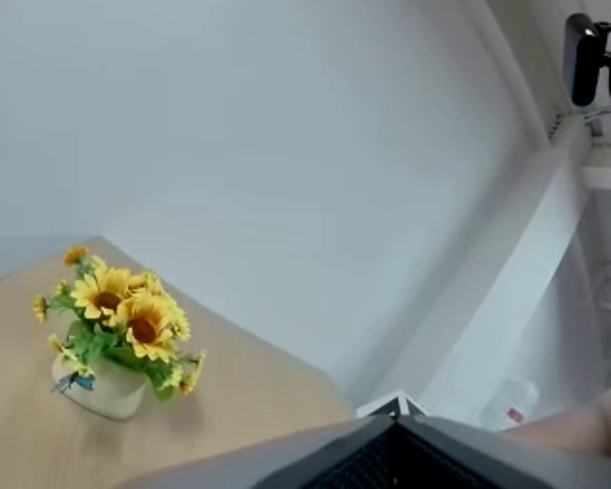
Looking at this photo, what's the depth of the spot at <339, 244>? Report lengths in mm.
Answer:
1148 mm
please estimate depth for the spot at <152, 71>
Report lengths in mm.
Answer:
882 mm
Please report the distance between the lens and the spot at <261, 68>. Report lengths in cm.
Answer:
97.6 cm
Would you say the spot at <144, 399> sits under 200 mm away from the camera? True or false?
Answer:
False
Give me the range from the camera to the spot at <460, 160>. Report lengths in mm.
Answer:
1276 mm
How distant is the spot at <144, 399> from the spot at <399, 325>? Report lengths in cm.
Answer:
114.4 cm
